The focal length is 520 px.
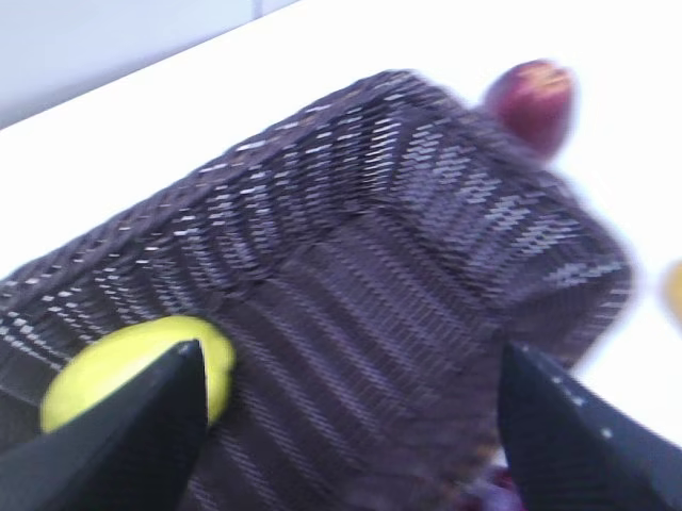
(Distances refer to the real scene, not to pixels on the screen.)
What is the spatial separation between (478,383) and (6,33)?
398 mm

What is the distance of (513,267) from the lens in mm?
340

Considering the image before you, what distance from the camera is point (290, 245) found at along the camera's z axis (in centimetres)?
36.4

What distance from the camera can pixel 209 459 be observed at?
0.296m

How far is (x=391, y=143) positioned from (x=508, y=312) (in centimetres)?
13.9

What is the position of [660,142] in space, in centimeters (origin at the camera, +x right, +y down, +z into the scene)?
(28.2, -8.8, 47.1)

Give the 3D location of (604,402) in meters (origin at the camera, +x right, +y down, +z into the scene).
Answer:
(0.045, 0.028, 0.091)

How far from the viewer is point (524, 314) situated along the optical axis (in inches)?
13.21

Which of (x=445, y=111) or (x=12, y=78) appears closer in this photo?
(x=445, y=111)

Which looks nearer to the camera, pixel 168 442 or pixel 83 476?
pixel 83 476

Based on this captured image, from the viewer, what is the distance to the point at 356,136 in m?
0.339

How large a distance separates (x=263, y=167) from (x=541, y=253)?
17.3 centimetres

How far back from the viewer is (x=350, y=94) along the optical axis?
0.322 meters

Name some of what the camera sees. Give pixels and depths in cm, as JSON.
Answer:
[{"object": "basket", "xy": [426, 245], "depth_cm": 38.3}]

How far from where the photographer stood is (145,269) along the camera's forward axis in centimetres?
28.9

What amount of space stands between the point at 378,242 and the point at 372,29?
0.238 m

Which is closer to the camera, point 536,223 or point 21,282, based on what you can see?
point 21,282

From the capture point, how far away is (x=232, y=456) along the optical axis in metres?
0.298
